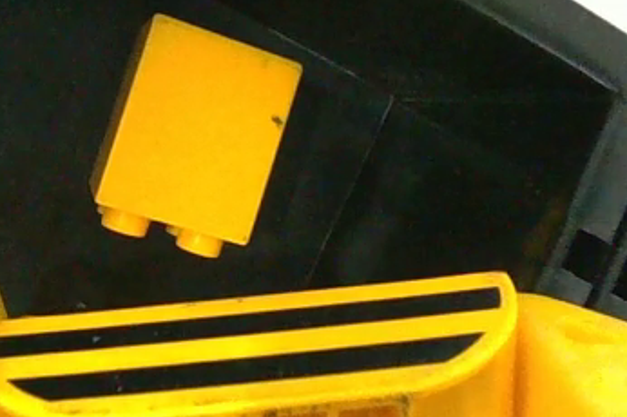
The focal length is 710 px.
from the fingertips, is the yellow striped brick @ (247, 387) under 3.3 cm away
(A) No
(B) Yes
(B) Yes
